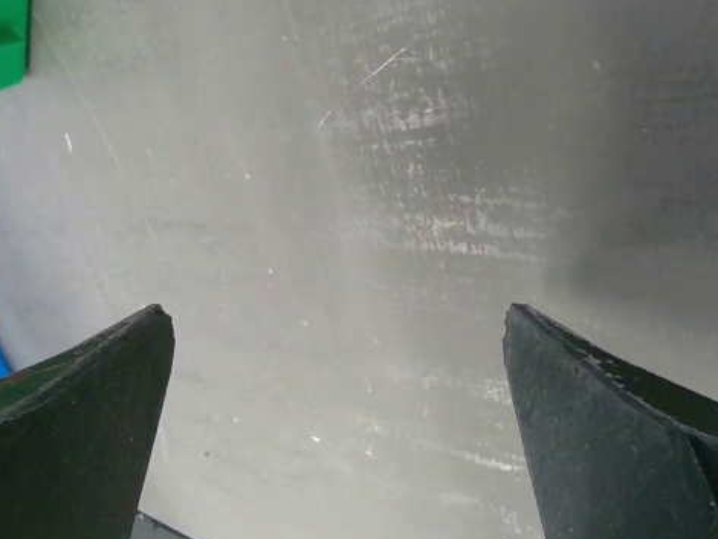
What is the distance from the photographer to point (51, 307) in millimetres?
375

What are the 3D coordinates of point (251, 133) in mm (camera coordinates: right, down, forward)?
(-36, -46, 198)

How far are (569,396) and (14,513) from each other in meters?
0.09

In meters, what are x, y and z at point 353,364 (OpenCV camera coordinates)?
(-0.002, 0.035, 0.224)

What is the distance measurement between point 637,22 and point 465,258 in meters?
0.08

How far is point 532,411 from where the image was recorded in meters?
0.13

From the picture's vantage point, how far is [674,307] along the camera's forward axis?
0.470 feet

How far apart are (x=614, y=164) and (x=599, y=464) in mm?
70

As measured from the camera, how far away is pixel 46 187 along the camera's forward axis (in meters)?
0.30

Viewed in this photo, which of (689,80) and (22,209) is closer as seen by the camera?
(689,80)

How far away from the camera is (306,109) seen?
0.589 feet

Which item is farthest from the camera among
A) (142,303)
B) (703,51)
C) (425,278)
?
(142,303)

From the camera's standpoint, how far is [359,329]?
0.699 feet

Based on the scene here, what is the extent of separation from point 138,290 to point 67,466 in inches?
8.43

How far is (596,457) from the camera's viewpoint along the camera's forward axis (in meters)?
0.10

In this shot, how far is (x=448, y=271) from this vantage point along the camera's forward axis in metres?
0.18

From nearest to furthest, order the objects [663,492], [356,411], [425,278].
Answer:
[663,492] → [425,278] → [356,411]

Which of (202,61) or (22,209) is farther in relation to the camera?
(22,209)

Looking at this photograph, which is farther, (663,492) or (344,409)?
(344,409)

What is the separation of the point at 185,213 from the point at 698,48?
0.19m

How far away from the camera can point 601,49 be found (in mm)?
125

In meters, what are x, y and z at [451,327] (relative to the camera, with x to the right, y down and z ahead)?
(0.029, 0.018, 0.188)

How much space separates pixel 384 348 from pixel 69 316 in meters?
0.24
